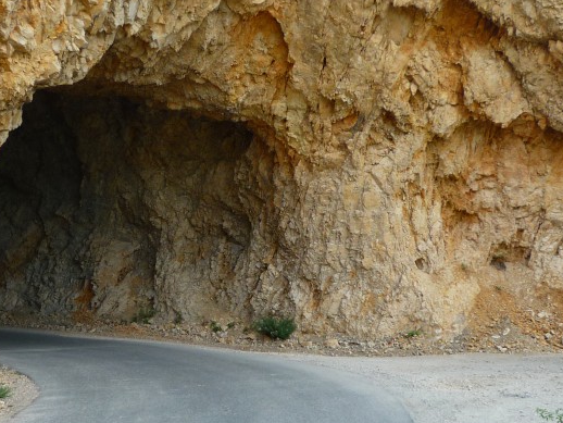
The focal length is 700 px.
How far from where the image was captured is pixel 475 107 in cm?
1969

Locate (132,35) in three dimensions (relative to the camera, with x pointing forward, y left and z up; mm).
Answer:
(14250, 3033, 3556)

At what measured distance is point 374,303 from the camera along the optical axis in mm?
18010

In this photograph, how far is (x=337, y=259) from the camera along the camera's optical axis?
60.5 feet

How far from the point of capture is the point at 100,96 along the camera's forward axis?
2032 cm

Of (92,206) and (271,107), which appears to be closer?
(271,107)

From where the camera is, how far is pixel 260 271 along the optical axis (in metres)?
19.6

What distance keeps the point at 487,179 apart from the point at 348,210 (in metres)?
4.87

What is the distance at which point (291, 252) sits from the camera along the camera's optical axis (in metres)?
19.0

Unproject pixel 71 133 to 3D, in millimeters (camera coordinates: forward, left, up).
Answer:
(23755, 7173, 2657)

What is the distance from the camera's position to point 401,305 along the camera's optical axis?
58.9ft

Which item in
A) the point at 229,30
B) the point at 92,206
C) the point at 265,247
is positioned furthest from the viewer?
the point at 92,206

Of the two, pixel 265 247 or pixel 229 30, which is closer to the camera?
pixel 229 30

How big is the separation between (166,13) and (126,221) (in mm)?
9771

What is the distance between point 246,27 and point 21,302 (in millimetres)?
12798

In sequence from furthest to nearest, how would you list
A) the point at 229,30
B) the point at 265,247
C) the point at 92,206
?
1. the point at 92,206
2. the point at 265,247
3. the point at 229,30

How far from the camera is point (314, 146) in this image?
18956 millimetres

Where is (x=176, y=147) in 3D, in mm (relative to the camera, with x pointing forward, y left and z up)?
(21975, 3298, 2000)

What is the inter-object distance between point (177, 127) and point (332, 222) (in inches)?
247

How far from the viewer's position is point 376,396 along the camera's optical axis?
9718 millimetres

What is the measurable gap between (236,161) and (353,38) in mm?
5332

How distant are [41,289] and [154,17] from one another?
12.4 meters
